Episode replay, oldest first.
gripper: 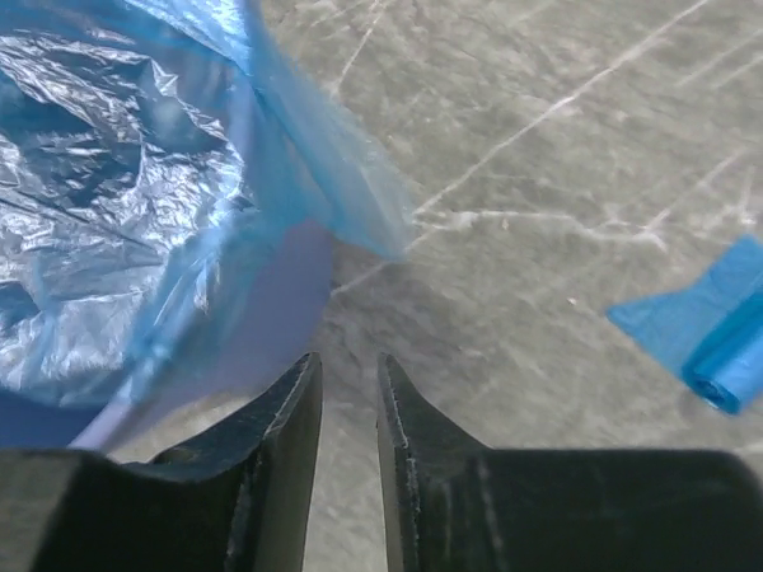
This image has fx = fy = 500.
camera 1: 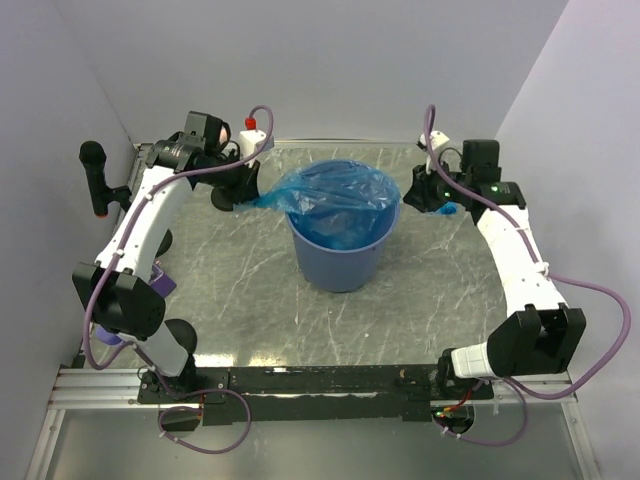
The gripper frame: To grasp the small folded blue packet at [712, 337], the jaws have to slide right.
